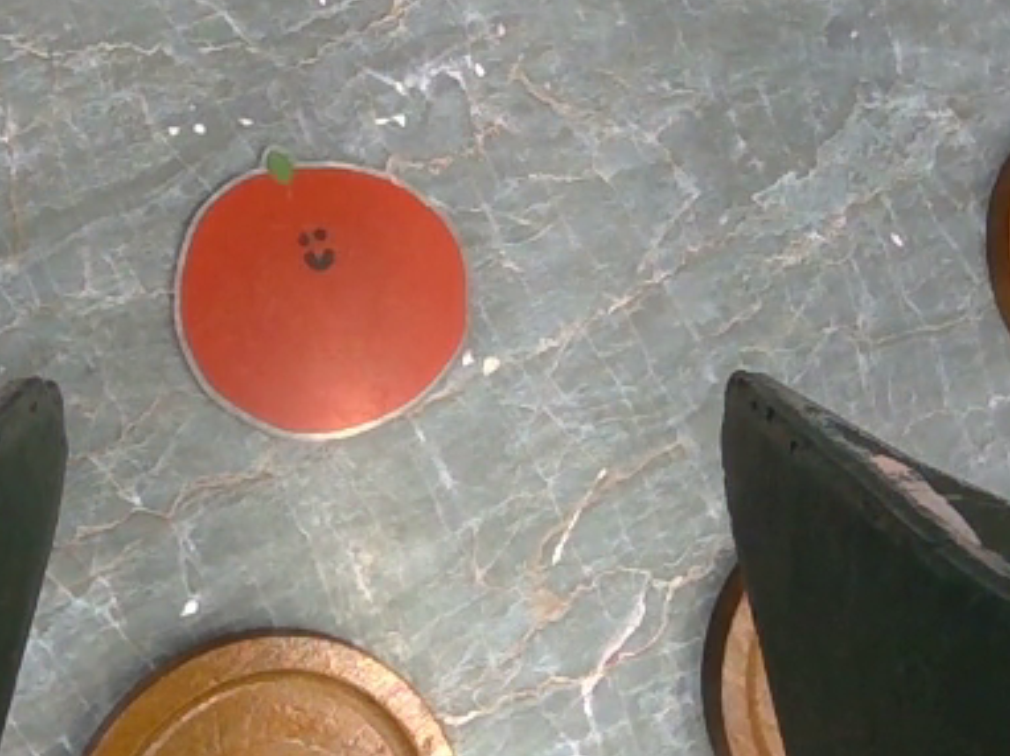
I need the width of the red coaster at (323,300). [centimetres] Format: JSON
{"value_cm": 9}

What's the range from the camera to the red coaster at (323,300), in centimetres? Format: JSON
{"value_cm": 33}

